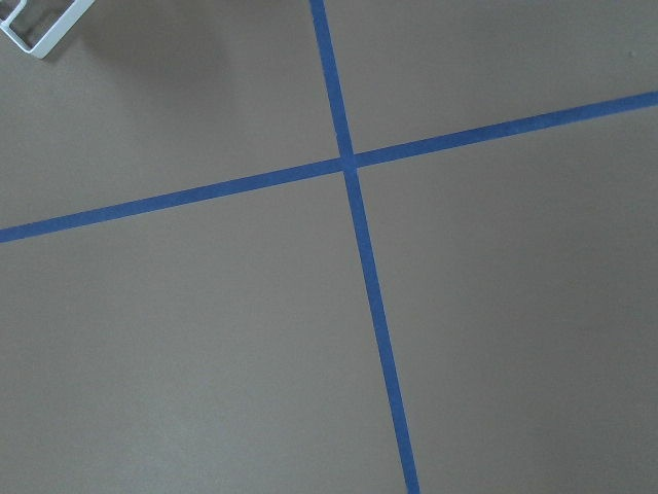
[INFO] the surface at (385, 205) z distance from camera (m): 0.349
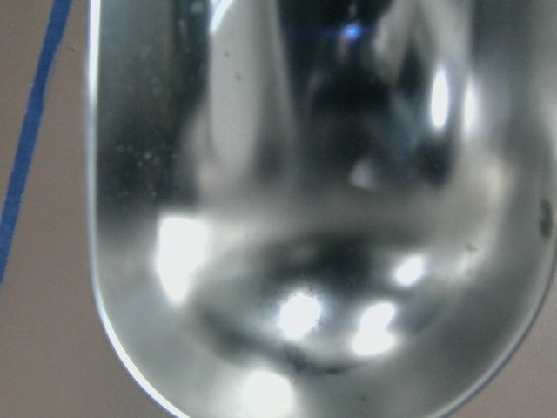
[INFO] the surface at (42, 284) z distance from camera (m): 0.250
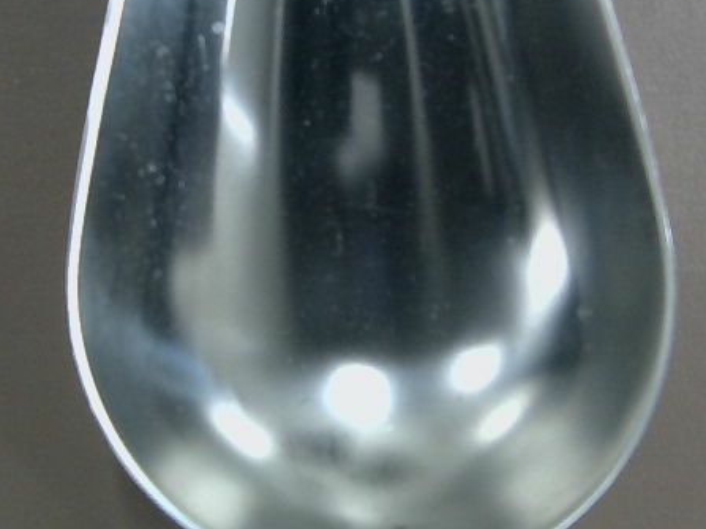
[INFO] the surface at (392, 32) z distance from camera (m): 0.157
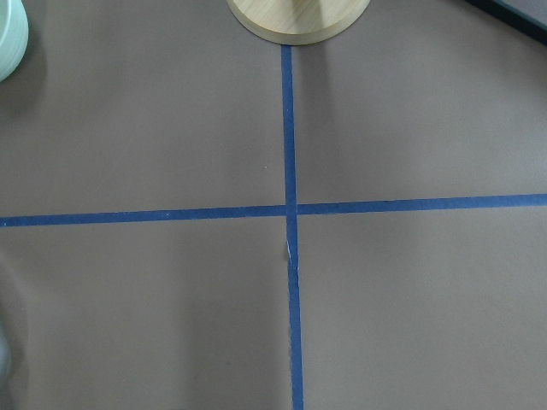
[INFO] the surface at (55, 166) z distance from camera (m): 0.396
